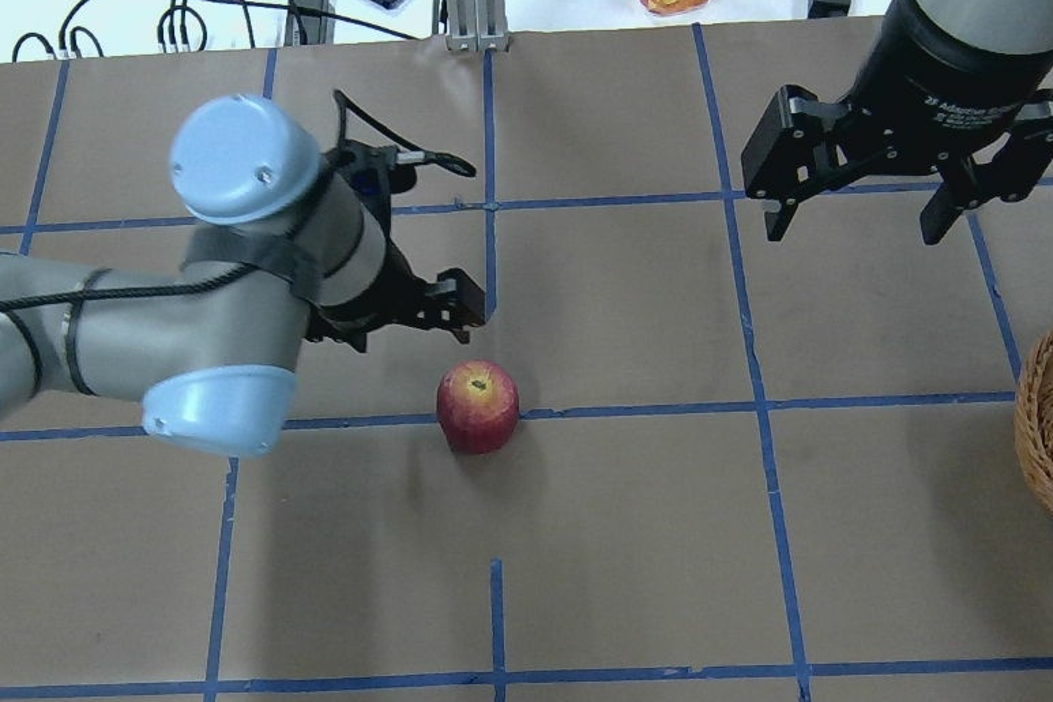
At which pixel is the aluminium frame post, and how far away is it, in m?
(469, 6), 1.008 m
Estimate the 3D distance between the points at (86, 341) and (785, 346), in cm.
63.4
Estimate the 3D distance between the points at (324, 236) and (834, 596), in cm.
52.1
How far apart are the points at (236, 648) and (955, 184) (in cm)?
63.0
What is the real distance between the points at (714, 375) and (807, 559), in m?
0.189
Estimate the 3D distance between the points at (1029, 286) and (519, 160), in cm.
51.2
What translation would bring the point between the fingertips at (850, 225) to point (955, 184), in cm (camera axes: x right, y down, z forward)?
2.9, -0.7, -6.5
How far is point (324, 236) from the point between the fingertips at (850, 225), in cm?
31.1
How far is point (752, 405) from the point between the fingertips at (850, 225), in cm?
32.9
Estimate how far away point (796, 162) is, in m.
0.522
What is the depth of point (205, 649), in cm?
80.5
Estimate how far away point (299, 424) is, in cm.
89.3
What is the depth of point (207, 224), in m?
0.524
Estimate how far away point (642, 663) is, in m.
0.786
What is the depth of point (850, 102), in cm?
46.2
